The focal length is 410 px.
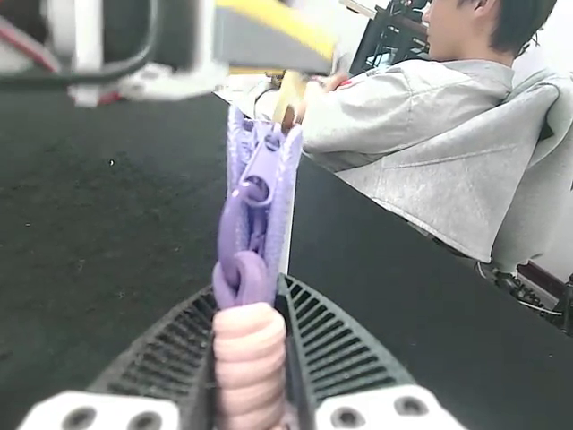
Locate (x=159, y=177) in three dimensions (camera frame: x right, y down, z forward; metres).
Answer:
(-0.150, -0.040, 0.502)

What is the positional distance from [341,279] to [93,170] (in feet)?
1.034

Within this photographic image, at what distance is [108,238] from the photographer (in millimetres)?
416

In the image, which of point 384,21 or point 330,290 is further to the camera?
point 384,21

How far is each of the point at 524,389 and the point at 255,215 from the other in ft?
1.414

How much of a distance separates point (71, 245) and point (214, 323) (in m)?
0.348

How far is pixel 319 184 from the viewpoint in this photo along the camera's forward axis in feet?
1.885

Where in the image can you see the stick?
[288, 98]

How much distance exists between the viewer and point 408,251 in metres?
0.522

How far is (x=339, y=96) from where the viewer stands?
28.10 inches

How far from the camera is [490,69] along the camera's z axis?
66.0 cm

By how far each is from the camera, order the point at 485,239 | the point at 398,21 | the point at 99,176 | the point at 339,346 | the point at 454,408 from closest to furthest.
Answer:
the point at 339,346 < the point at 454,408 < the point at 99,176 < the point at 485,239 < the point at 398,21

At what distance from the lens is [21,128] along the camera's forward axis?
1.649ft

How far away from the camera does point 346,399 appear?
7.9 cm

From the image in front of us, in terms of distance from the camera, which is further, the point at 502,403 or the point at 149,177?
the point at 149,177

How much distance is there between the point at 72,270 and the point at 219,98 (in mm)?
395

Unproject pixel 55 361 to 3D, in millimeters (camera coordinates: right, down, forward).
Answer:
(-177, 118, 318)

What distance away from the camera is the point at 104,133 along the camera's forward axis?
1.764ft
